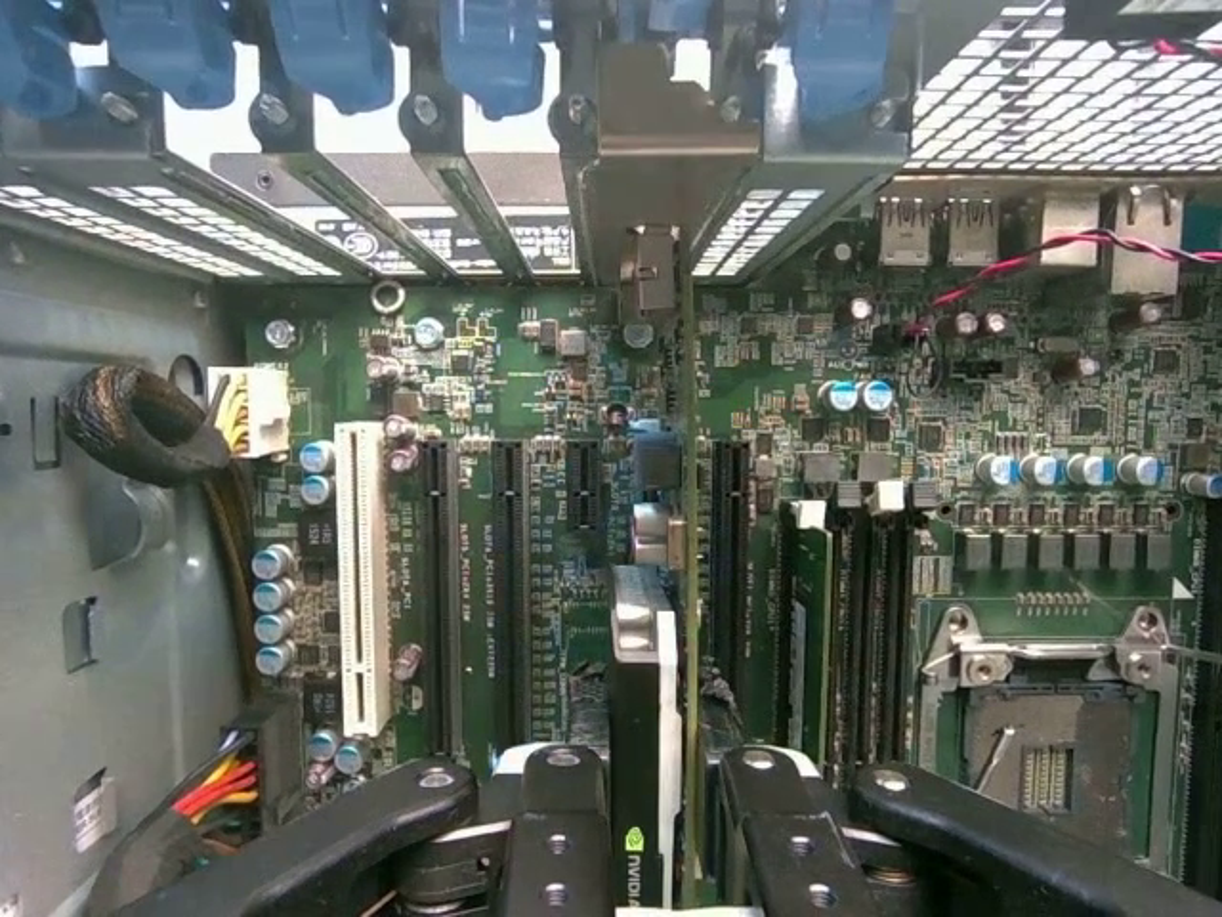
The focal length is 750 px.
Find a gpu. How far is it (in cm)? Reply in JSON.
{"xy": [646, 671], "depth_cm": 12.9}
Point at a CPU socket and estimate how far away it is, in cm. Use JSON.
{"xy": [1041, 736], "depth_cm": 21.8}
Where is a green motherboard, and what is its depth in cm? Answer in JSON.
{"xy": [518, 365], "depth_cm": 21.1}
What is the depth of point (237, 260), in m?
0.17
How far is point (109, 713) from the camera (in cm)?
16.5
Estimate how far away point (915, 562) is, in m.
0.22
